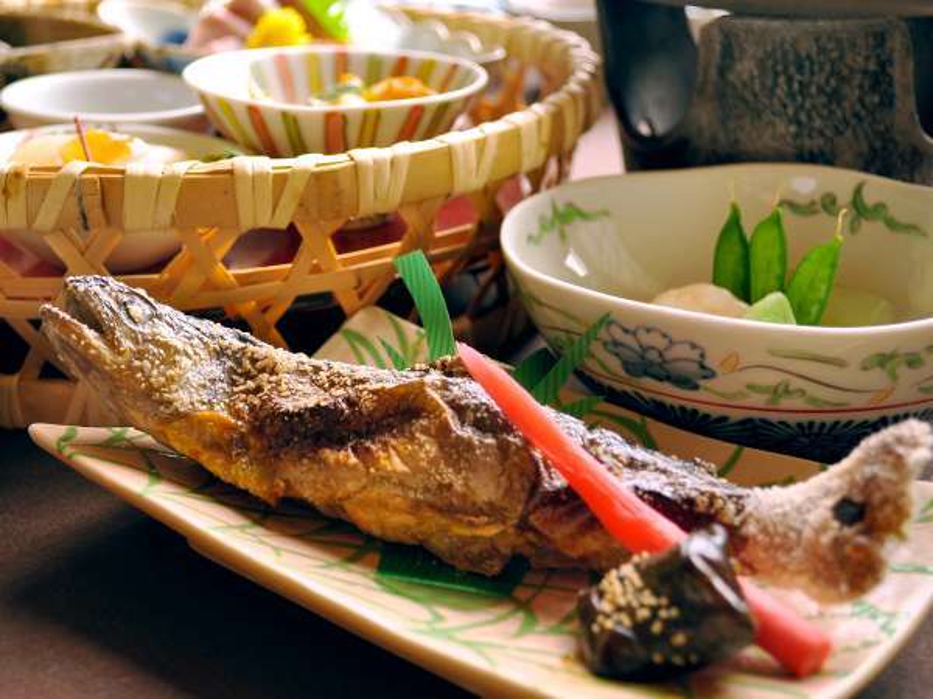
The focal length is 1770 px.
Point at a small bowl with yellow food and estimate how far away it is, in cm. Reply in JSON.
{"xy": [333, 95], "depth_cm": 61.9}
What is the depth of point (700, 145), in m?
0.61
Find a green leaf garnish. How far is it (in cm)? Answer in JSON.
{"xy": [428, 303], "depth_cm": 51.2}
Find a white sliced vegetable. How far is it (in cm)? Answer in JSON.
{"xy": [703, 300], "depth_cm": 53.9}
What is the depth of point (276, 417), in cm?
45.2
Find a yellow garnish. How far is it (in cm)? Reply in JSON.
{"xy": [397, 89], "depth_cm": 61.5}
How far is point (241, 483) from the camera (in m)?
0.45
